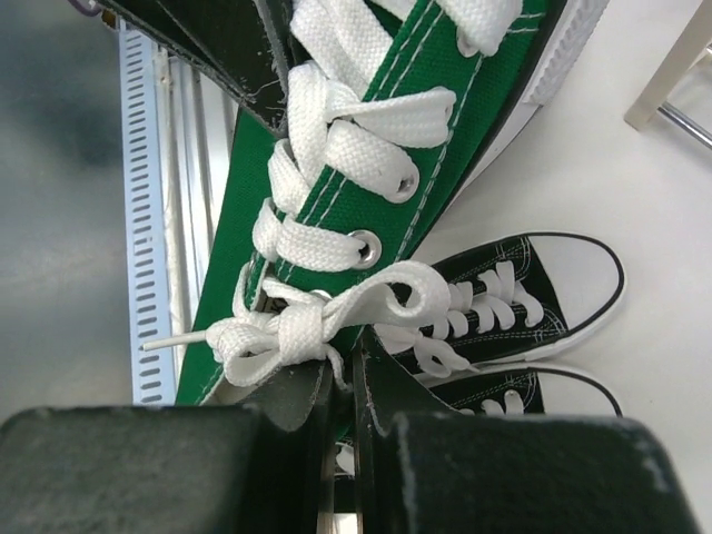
Measure how much further back point <49, 328> is relative to point <464, 126>. (Unit: m) No need to be exact. Answer in JSON. -> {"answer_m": 0.29}
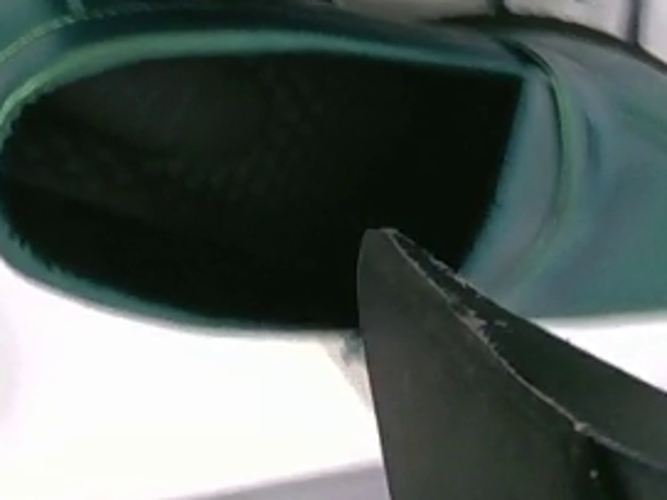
Measure how much further back point <276, 102> is relative to point <404, 33>. (Unit: m) No need to be exact. Answer in JSON. -> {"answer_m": 0.05}
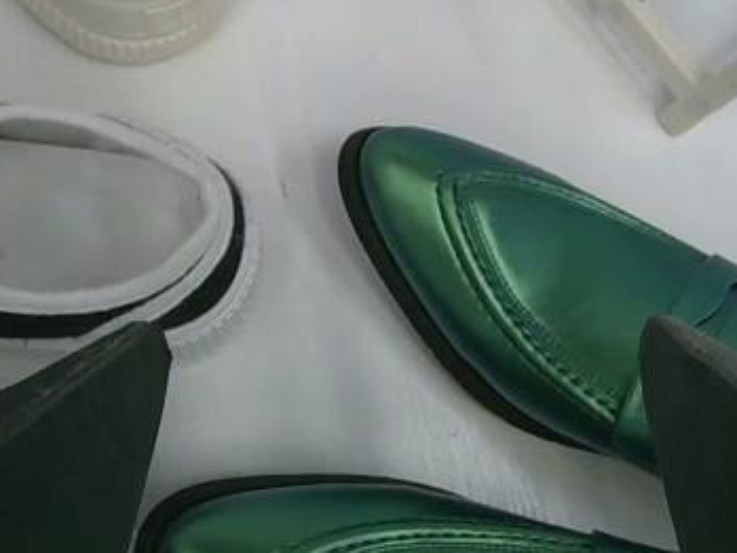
Measure how much further back point <174, 429> is relative to point <121, 475>. (Unit: m) No need to be exact. Answer in JSON. -> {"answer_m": 0.17}
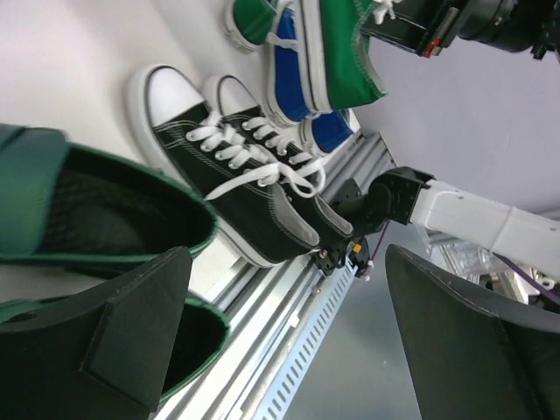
Measure how much further back point <293, 323> is relative to point <113, 24>. (Unit: m) No need to be exact. Answer in JSON. -> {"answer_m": 0.08}
